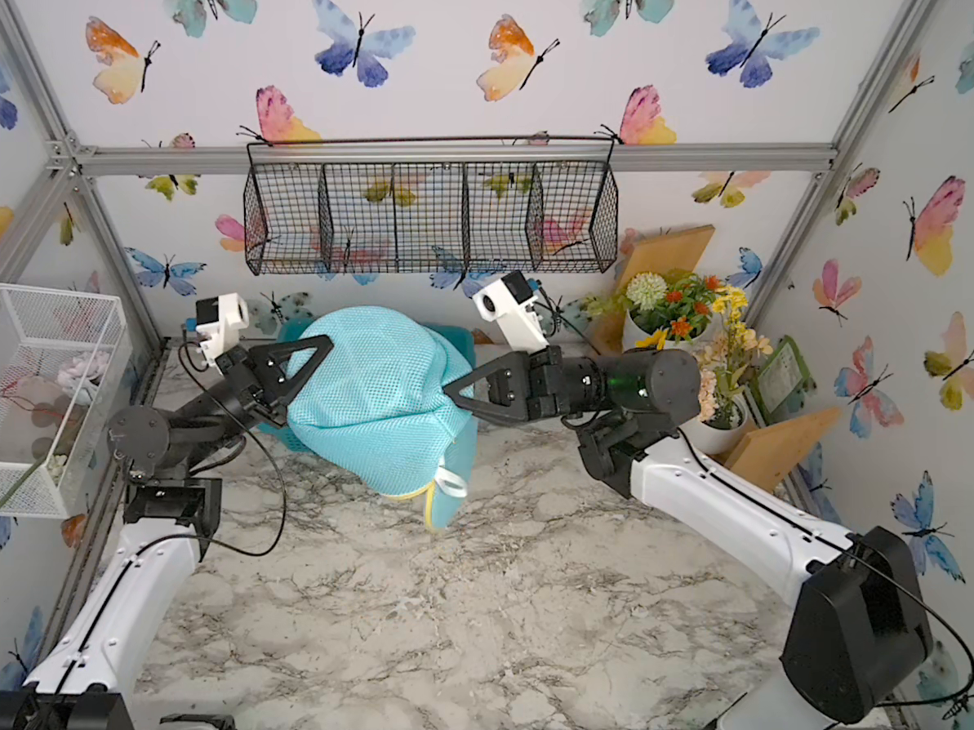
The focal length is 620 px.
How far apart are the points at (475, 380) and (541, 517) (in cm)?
48.6
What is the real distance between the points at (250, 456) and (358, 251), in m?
0.41
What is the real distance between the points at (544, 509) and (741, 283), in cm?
59.3
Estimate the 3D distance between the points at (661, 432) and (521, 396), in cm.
12.9
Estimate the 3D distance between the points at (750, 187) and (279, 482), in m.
0.93
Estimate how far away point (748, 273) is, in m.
1.15
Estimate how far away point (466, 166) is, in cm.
94.9
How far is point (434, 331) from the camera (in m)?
0.62
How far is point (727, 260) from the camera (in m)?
1.13
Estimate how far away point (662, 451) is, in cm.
59.3
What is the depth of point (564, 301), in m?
1.18
